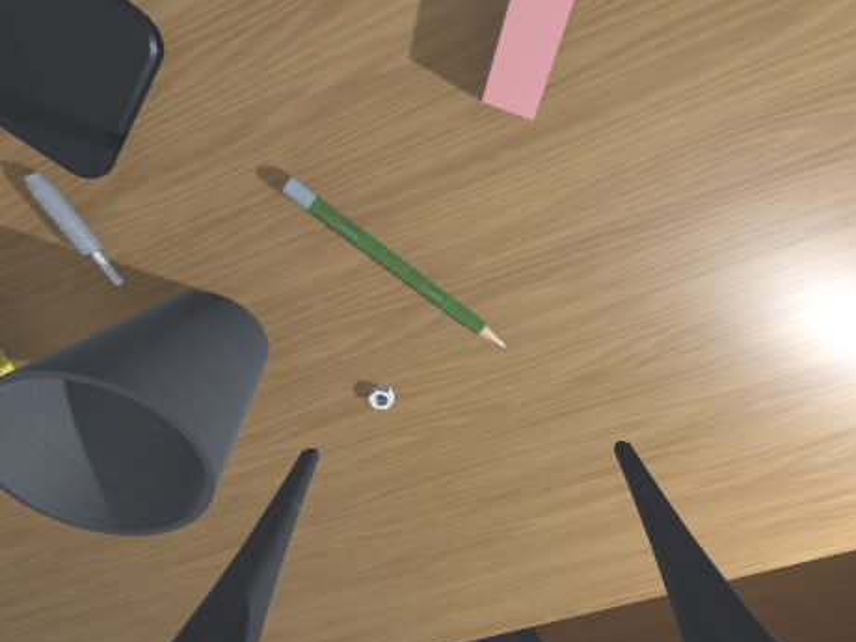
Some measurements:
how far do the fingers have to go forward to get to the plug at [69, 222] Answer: about 105 millimetres
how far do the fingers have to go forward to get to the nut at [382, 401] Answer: about 109 millimetres
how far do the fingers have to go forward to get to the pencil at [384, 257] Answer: about 106 millimetres
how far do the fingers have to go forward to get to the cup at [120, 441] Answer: about 55 millimetres
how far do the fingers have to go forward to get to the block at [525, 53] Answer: about 98 millimetres
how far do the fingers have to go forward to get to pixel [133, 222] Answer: about 114 millimetres
